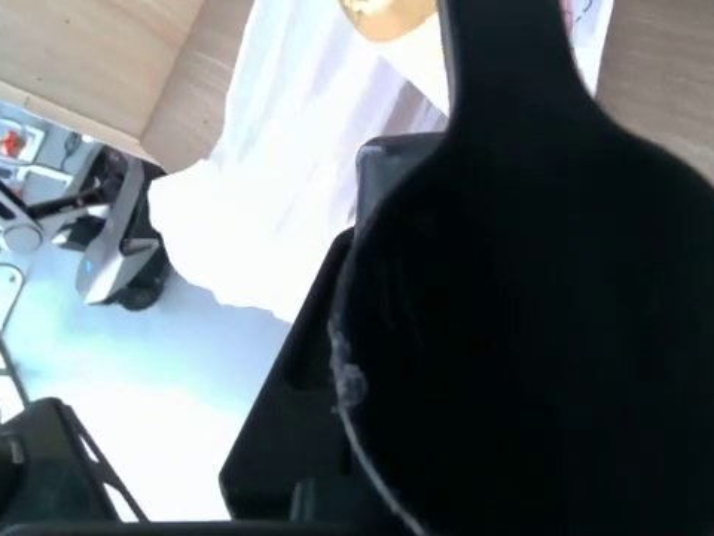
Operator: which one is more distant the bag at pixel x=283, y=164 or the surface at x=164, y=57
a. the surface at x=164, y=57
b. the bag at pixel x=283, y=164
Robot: a
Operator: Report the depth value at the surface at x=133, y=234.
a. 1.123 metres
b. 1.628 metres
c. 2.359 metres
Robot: b
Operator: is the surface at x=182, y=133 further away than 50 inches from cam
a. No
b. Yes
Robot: a
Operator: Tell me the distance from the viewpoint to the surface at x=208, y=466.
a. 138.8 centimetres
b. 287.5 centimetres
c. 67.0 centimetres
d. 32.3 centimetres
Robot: a
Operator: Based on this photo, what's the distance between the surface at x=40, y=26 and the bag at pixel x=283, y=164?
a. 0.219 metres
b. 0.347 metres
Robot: b
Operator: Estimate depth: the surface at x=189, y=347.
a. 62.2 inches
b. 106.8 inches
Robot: a
